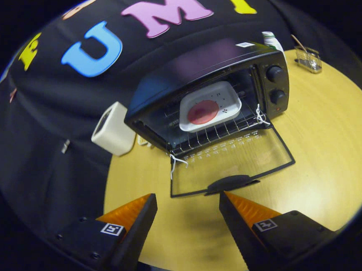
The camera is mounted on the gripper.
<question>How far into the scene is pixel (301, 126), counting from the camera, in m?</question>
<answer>0.208 metres or so.</answer>
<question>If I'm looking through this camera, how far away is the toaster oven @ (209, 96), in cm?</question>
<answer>Depth: 33.4 centimetres.</answer>
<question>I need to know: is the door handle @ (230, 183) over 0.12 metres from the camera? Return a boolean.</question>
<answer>true</answer>
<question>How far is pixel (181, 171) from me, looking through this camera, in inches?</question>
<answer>Looks like 13.3 inches.</answer>
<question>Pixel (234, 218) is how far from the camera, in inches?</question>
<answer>Close to 3.4 inches.</answer>
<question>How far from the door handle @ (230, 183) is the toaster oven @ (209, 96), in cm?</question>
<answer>Best guess: 24.6 centimetres.</answer>
